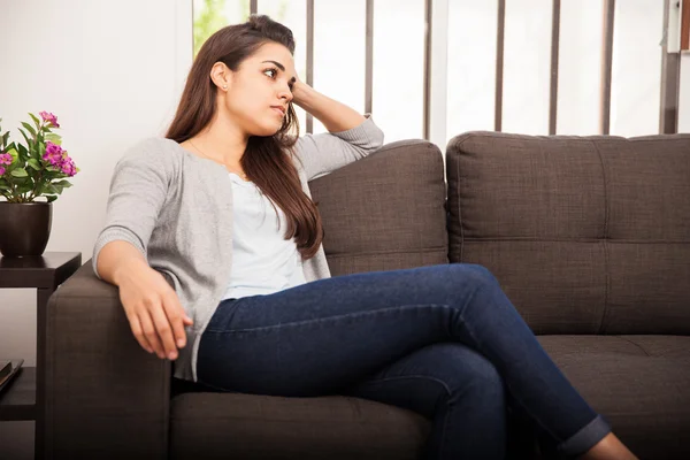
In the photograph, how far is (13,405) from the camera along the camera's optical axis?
1.52 metres

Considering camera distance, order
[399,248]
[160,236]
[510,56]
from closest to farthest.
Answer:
[160,236] < [399,248] < [510,56]

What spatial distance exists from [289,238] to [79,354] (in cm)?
53

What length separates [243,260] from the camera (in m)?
1.44

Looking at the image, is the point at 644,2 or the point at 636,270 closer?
the point at 636,270

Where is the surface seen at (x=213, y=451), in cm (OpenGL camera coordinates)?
(-23, -38, -119)

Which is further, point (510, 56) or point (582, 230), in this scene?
point (510, 56)

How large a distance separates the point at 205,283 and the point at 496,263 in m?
0.80

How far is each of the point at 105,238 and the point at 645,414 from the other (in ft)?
3.38

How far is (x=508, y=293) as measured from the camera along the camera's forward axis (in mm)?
1778

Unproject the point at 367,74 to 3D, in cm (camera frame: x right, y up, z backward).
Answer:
(9, 63, -280)

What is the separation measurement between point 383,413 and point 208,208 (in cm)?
55

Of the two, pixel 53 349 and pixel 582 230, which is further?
pixel 582 230

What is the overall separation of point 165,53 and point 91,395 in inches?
47.3

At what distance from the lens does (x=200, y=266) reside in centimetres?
135

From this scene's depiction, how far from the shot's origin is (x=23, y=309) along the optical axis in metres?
2.06

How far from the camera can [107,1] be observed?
202cm

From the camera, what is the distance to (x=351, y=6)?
11.4ft

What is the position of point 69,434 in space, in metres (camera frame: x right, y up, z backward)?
(-0.46, -0.34, -1.16)

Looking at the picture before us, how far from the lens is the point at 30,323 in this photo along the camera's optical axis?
2.06 m

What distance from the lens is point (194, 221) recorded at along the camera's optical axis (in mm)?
1401

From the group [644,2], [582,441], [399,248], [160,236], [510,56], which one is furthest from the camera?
[510,56]

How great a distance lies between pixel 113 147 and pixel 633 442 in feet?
5.15
